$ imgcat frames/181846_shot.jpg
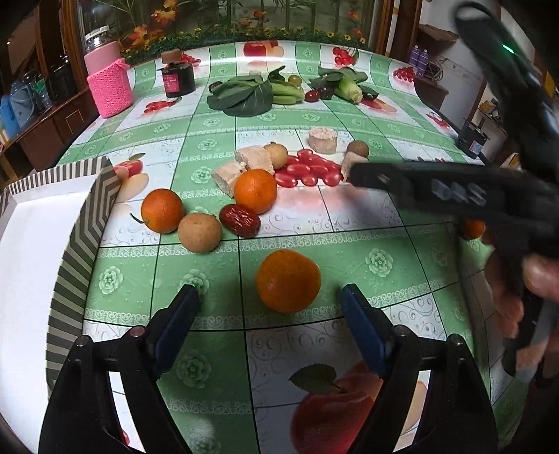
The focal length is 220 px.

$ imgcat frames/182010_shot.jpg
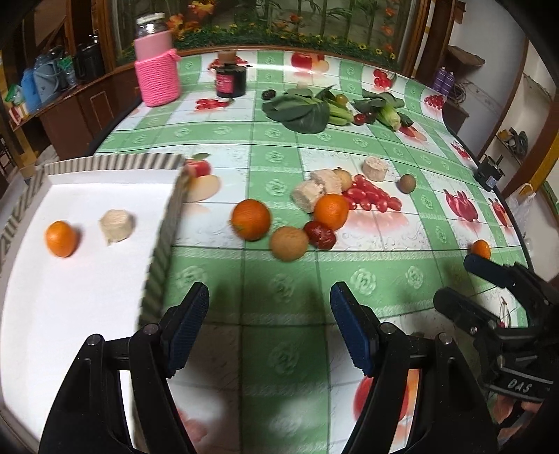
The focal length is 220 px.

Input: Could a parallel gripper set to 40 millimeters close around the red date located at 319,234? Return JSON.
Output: {"value": true}
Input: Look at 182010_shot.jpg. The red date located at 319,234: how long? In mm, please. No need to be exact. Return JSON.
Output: {"value_mm": 28}
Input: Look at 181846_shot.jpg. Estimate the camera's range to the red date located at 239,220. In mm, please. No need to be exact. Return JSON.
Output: {"value_mm": 133}
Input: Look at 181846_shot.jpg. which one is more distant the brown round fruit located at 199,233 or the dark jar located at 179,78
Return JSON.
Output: {"value": "dark jar"}
